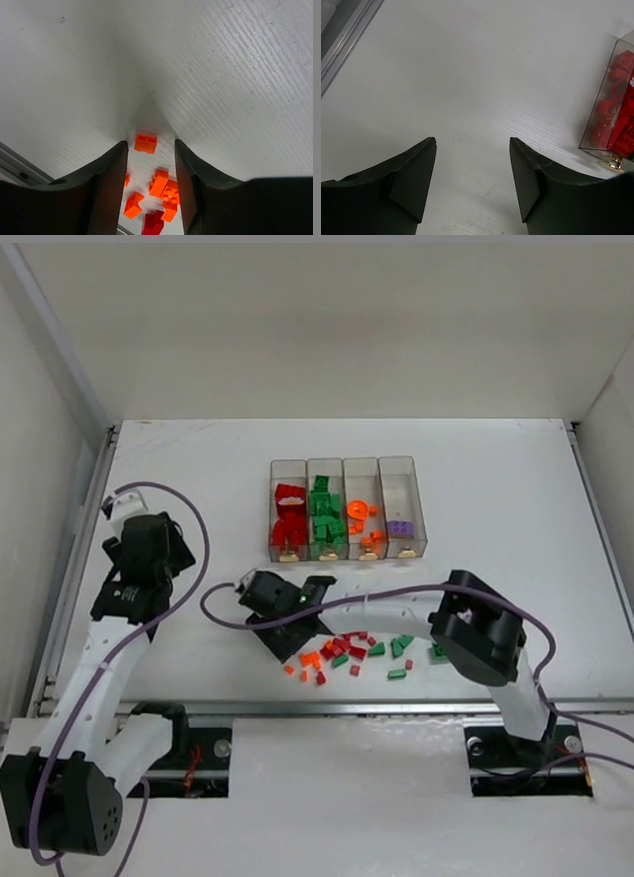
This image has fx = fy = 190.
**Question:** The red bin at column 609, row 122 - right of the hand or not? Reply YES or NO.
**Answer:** YES

